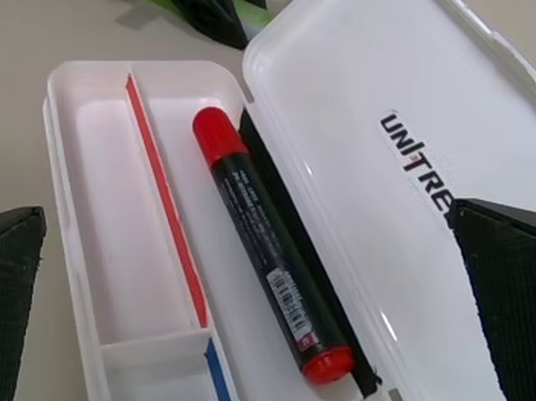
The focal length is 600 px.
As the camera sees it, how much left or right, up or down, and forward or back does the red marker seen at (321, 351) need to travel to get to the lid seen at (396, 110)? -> 31 millimetres to the right, 77 millimetres up, 25 millimetres forward
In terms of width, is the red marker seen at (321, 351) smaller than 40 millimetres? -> yes
